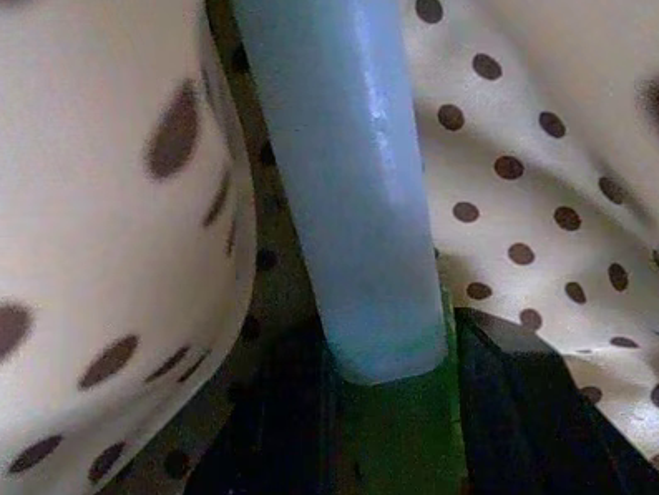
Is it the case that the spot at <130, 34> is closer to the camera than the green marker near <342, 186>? yep
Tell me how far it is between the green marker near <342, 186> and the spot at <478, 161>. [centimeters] Looks like 2.8 cm.
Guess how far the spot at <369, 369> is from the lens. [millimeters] 88 mm or so.
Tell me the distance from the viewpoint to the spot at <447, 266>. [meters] About 0.101 m.
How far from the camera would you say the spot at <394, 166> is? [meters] 0.074 m or so.
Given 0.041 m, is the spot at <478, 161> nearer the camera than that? nope
